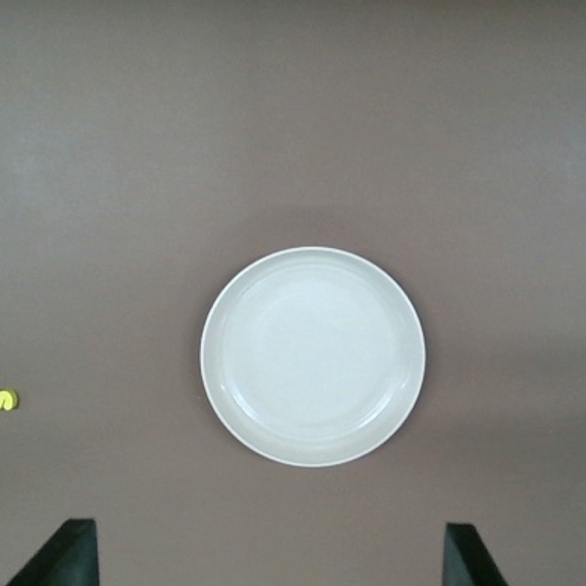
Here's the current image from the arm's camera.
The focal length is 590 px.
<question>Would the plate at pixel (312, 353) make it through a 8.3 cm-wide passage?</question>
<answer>no</answer>
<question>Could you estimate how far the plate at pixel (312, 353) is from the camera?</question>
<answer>53.7 cm</answer>
